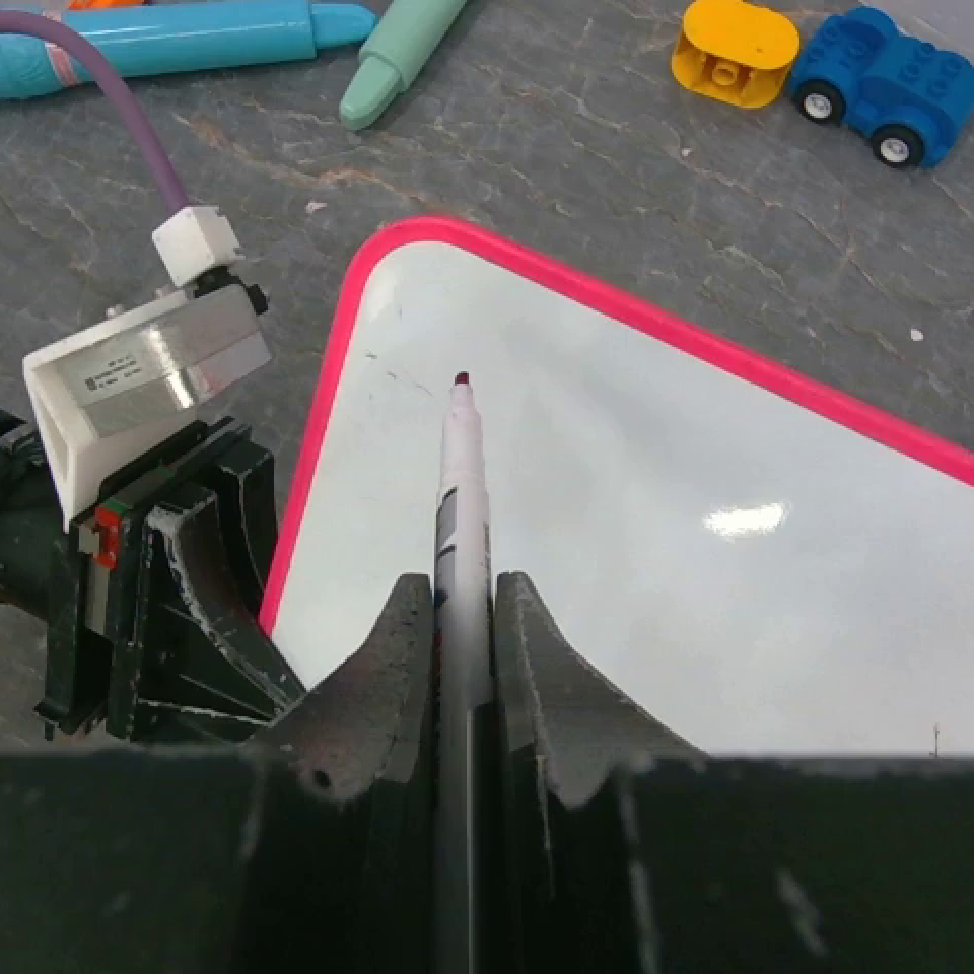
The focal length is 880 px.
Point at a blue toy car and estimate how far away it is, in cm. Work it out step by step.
Location: (891, 86)
Edge pixels: (809, 43), (960, 131)
Size in the image = sqrt((960 - 809)^2 + (131 - 43)^2) = 175 px
True size: about 9.3 cm
Depth = focal length * true size / size in the image = 880 * 9.3 / 175 = 46.8 cm
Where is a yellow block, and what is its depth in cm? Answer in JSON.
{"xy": [737, 49], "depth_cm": 46.5}
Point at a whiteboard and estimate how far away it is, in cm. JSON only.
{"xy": [839, 593], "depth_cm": 21.2}
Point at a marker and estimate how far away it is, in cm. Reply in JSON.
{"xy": [461, 512], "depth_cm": 15.1}
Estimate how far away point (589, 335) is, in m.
0.205
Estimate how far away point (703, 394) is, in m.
0.203
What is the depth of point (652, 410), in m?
0.208
